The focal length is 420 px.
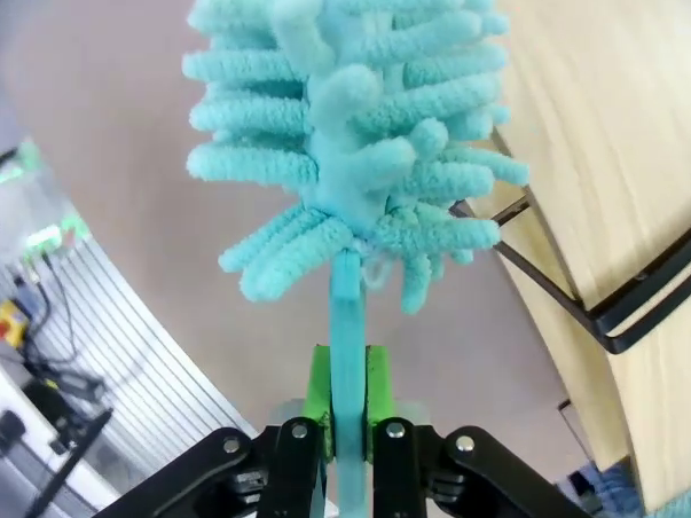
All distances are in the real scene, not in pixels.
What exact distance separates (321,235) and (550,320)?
1.108 feet

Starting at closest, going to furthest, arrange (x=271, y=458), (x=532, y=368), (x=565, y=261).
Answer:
(x=271, y=458)
(x=565, y=261)
(x=532, y=368)

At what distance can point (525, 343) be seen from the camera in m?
0.554

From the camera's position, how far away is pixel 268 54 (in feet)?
0.318

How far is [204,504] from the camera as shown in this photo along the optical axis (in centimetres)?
8.4

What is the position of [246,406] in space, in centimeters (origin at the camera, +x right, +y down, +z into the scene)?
(-15.3, 22.7, 60.1)

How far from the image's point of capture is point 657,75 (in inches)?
5.36

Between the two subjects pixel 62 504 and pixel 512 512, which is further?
pixel 62 504

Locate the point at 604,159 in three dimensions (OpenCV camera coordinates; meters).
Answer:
(0.111, -0.043, 0.150)

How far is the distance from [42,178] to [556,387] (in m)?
0.969

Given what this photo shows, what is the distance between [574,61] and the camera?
13.9cm

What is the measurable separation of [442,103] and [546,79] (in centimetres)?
7.8

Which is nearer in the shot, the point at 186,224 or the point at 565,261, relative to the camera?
the point at 565,261

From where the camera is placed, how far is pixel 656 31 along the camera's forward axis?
0.426 feet

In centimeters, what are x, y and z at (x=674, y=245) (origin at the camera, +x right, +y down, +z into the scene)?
(15.7, -0.7, 15.4)

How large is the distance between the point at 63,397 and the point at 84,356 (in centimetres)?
14.9

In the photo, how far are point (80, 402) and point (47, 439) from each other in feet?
0.436

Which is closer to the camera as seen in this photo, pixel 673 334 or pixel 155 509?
pixel 155 509

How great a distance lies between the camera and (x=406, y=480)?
0.082m

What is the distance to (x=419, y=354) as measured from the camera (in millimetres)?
563

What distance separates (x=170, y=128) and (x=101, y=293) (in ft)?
1.356

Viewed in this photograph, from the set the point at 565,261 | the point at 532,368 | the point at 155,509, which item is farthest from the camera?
the point at 532,368

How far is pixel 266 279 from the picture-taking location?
0.106m
